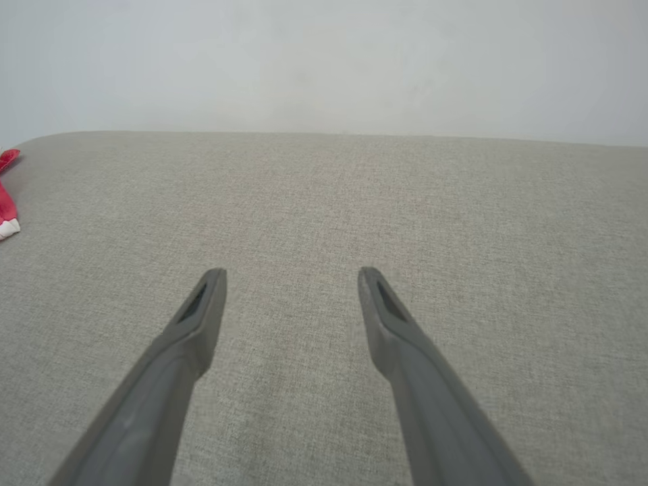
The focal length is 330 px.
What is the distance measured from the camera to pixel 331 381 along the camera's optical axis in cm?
16.7

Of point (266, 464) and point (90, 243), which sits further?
point (90, 243)

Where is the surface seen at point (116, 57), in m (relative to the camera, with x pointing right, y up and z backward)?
(-0.354, 0.317, -0.531)

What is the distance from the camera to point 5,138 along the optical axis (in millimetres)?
738

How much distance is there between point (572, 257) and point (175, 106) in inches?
23.85

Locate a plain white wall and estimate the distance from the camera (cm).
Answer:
(343, 61), 46.4 cm

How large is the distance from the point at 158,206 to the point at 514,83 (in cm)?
45.9

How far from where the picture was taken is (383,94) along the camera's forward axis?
484 mm

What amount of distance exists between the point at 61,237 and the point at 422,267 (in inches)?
11.14

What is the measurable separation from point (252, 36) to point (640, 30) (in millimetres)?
477

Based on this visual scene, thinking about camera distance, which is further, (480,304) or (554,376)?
(480,304)

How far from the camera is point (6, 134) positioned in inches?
28.63

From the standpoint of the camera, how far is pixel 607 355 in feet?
0.557

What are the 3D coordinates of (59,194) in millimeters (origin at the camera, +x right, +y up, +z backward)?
(-264, 49, -308)

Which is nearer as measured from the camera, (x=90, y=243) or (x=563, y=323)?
(x=563, y=323)

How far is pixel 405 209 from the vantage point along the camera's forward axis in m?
0.254

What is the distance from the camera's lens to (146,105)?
0.582m

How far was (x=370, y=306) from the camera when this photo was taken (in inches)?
3.65
